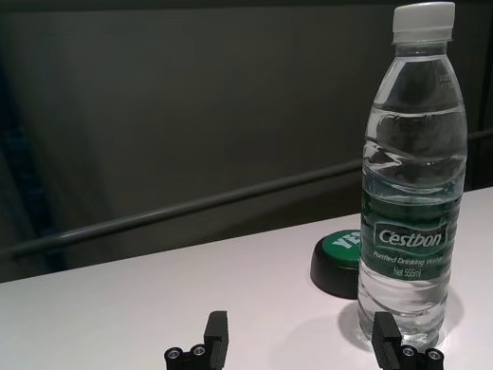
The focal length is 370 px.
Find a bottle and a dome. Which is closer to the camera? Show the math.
Bottle: pixel (413, 174), depth ≈ 21.6 cm
Dome: pixel (338, 263), depth ≈ 33.2 cm
Depths: 21.6 < 33.2
Closer: bottle
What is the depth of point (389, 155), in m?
0.22
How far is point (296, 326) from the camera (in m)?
0.31
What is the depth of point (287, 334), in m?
0.30
